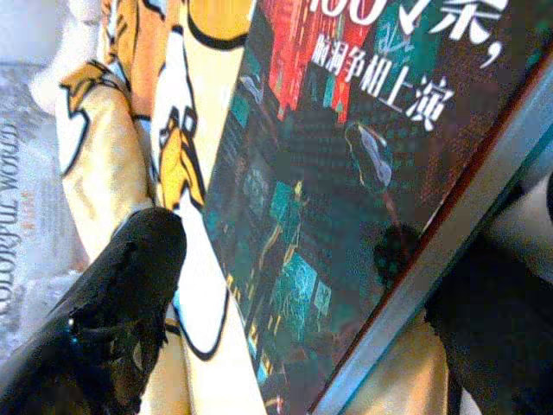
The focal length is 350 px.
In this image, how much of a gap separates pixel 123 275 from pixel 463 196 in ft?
0.221

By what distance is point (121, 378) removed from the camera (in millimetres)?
63

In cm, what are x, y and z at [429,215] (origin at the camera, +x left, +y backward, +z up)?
(-3.1, -7.0, -0.2)

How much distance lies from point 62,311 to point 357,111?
0.077m

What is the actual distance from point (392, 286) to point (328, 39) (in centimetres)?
7.0

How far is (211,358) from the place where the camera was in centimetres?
23.7

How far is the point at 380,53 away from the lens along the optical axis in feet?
0.265

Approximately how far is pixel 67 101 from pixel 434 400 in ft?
1.478

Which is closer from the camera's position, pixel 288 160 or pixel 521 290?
pixel 521 290

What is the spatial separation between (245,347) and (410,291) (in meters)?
0.136

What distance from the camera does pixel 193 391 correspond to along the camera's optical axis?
0.270 metres

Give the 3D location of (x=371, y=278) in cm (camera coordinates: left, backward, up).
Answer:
(-2.4, -8.5, -1.8)

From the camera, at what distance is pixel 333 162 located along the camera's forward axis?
0.325 ft

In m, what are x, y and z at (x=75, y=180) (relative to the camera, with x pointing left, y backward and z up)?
(0.210, -0.366, 0.027)

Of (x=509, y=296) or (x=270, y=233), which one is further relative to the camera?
(x=270, y=233)

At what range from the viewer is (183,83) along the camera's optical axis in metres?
0.249

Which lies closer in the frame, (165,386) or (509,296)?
(509,296)

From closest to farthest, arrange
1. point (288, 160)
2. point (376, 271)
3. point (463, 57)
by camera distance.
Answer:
point (463, 57)
point (376, 271)
point (288, 160)

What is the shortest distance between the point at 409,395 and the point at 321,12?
11.2 cm

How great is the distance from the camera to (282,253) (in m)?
0.132

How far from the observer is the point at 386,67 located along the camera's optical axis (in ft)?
0.260

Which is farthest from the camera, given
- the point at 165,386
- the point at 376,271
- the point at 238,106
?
the point at 165,386

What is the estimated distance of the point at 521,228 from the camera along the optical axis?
0.073 metres
